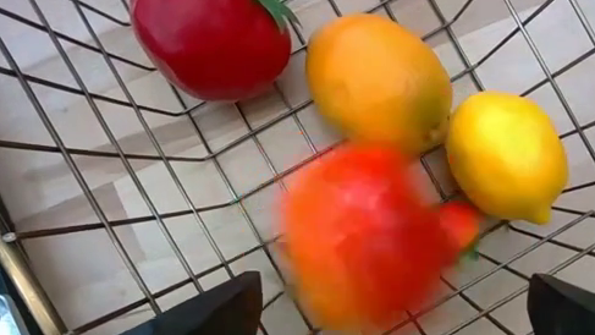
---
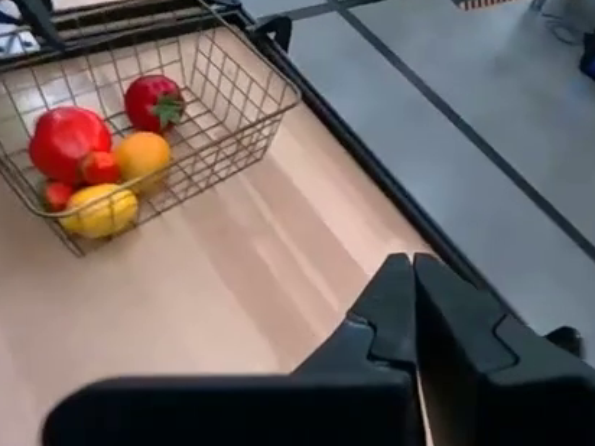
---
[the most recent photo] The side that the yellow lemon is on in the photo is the left.
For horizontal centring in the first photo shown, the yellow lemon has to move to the left.
